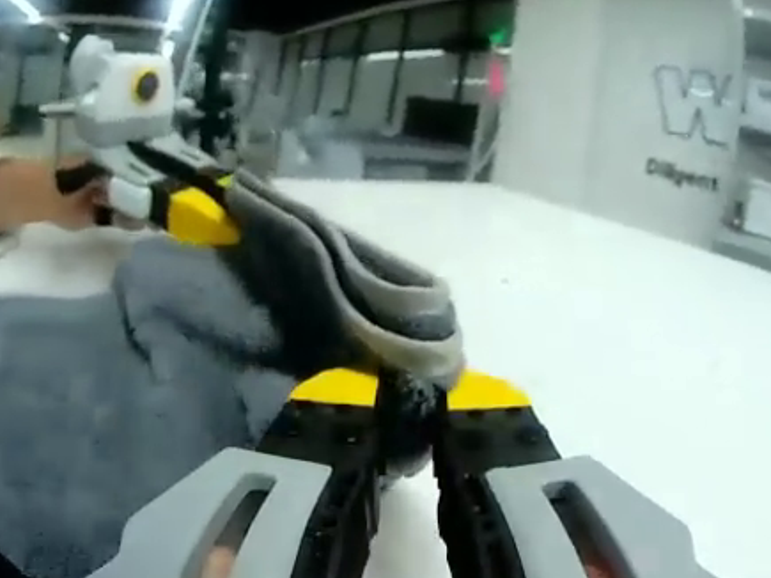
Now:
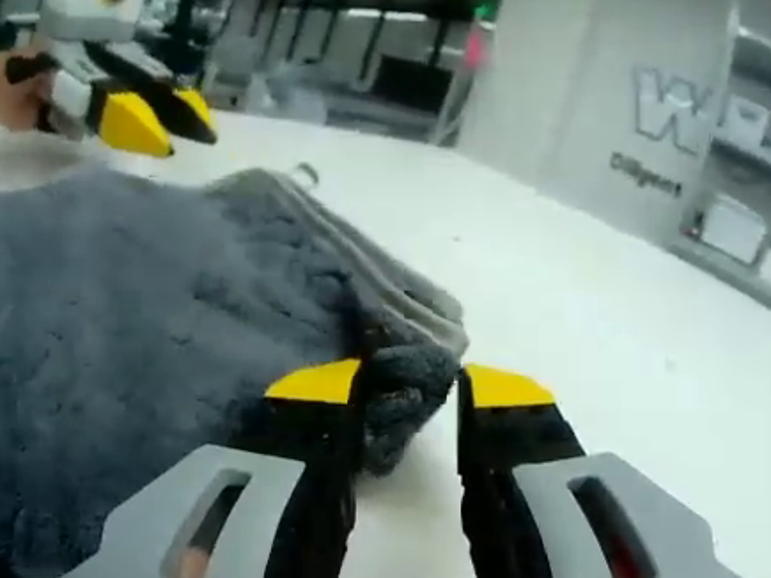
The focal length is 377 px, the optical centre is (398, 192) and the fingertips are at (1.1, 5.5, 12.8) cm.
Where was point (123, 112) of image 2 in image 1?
[189, 210]
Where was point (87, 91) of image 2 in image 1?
[147, 194]
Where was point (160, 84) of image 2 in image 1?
[204, 175]
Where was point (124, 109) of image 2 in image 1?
[190, 207]
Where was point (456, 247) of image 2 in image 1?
[505, 288]
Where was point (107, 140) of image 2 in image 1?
[176, 235]
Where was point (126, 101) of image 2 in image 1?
[190, 199]
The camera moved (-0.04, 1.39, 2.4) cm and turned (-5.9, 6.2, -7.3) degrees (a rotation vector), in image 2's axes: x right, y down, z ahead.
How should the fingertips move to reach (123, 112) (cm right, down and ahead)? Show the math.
In image 1: (189, 210)
Lens distortion: too large to triangulate
Depth by eye ≈ 15.8 cm
Right of the camera ≈ -14.7 cm
Down from the camera ≈ -4.2 cm
Offset = (right, down, depth) − fingertips = (-14.7, -4.2, 15.8) − (1.1, 5.5, 12.8) = (-15.8, -9.7, 3.0) cm
Would closing now pinch that exact spot? no
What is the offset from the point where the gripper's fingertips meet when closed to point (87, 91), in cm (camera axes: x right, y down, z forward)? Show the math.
In image 1: (147, 194)
Lens distortion: too large to triangulate
Depth by eye ≈ 15.3 cm
Right of the camera ≈ -17.6 cm
Down from the camera ≈ -5.7 cm
Offset = (right, down, depth) − fingertips = (-17.6, -5.7, 15.3) − (1.1, 5.5, 12.8) = (-18.7, -11.2, 2.5) cm
Would closing now pinch that exact spot? no
